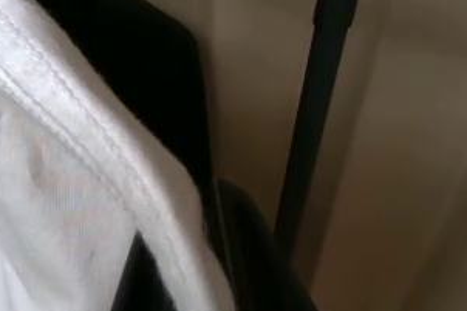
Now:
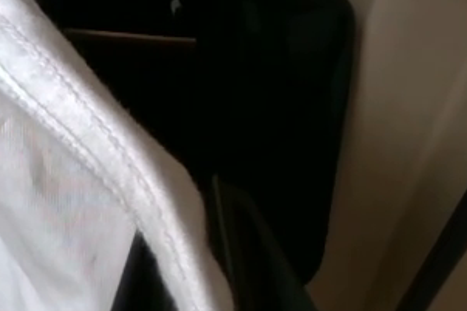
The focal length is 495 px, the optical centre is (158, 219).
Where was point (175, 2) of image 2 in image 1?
hidden
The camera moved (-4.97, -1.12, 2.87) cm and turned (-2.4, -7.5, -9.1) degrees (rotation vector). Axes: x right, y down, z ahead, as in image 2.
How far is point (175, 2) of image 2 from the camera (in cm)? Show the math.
Match in image 1: hidden, so can't triangulate
Estimated depth: about 53.2 cm
